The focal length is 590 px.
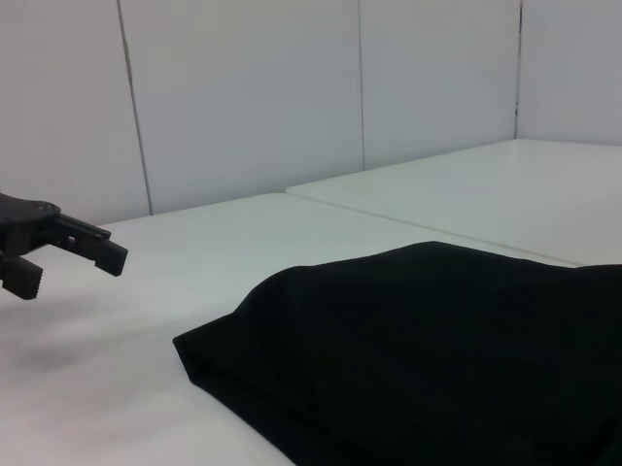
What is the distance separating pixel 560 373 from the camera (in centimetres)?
34.8

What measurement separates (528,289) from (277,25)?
1.976 ft

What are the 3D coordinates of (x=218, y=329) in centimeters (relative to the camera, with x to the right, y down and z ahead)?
(-7.2, 7.0, 43.1)

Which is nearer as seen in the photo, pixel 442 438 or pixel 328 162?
pixel 442 438

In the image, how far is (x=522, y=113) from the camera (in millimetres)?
1220

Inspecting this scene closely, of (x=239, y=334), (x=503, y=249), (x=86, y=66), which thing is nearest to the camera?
(x=239, y=334)

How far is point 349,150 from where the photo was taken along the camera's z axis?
40.43 inches

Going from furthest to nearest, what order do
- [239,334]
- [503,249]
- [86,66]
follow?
[86,66] → [503,249] → [239,334]

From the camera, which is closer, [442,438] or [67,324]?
[442,438]

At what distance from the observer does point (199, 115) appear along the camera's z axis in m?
0.858

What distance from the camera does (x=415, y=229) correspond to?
66.9 cm

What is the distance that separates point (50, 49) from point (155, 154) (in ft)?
0.612

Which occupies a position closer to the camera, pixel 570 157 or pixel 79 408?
pixel 79 408

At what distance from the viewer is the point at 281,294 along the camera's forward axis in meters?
0.481

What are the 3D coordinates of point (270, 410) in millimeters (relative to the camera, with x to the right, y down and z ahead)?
(-26, 100, 336)

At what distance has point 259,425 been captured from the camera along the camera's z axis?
32.3cm

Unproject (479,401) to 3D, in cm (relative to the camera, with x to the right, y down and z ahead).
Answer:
(8.9, 9.2, 32.6)

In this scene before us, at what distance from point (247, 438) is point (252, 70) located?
0.674 m

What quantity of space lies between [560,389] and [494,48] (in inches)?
37.93

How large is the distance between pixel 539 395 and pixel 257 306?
0.732 ft

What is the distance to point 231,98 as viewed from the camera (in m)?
0.880

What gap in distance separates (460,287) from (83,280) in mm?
358

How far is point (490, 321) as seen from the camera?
0.419 metres
